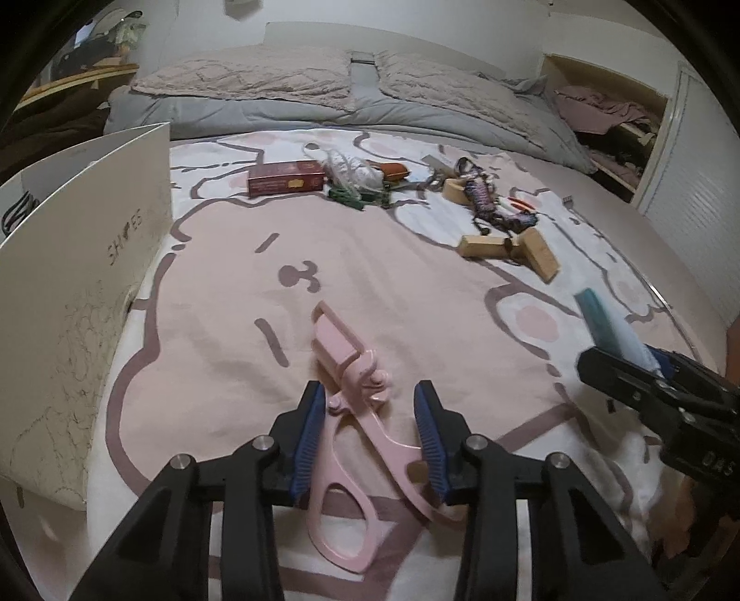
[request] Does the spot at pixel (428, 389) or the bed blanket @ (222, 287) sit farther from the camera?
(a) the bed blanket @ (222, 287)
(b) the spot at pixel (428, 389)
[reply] (a)
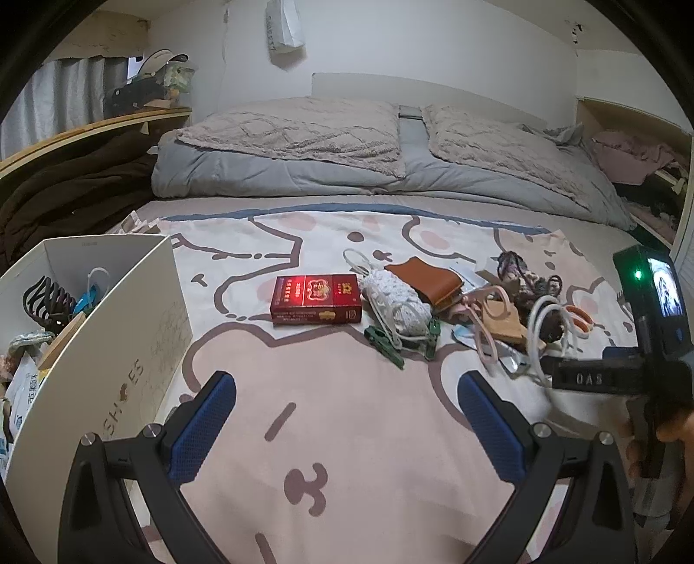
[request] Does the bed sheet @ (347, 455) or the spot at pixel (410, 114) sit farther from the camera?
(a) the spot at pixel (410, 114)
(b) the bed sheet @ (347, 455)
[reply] (a)
